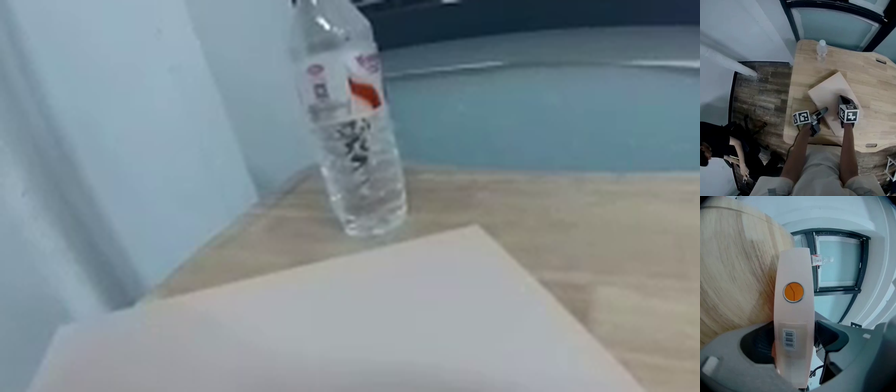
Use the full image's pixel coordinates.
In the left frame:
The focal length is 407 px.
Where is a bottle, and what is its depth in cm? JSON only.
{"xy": [350, 134], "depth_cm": 30.2}
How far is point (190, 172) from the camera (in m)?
0.787
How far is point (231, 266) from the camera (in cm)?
37.9
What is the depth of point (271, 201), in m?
0.490
